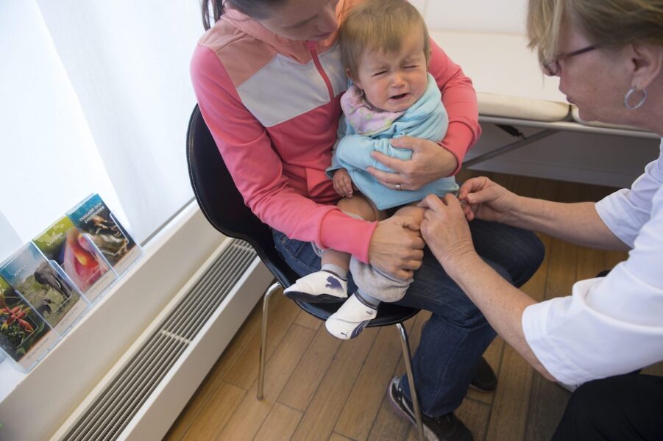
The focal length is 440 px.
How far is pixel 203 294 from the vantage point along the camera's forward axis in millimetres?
1667

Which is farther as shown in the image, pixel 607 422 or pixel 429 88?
pixel 429 88

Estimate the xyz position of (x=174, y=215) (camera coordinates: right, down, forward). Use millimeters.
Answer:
(-601, -18, 1674)

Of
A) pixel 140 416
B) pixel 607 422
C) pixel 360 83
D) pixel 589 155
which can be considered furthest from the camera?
pixel 589 155

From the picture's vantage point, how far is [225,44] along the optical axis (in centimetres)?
95

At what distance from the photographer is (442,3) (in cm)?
221

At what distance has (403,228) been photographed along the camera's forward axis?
41.5 inches

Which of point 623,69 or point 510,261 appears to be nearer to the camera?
point 623,69

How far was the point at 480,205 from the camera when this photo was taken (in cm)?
121

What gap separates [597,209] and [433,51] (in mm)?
615

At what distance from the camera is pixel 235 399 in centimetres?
158

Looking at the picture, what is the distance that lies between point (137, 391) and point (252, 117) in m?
0.94

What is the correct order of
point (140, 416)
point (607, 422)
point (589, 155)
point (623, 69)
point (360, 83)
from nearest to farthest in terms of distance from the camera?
point (623, 69), point (607, 422), point (360, 83), point (140, 416), point (589, 155)

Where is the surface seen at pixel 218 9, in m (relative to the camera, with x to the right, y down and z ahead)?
(-0.27, -0.50, 1.03)

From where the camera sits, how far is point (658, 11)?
634 mm

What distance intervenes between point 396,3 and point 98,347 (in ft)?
4.23

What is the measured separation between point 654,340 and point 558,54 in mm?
508

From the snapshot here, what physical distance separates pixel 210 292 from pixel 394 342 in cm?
74

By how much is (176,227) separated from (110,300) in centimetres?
35

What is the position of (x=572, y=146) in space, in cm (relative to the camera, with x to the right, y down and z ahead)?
(129, -40, 235)

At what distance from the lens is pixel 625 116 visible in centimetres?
82

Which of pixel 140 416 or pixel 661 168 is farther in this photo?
pixel 140 416

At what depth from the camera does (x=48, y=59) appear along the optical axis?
3.79 feet
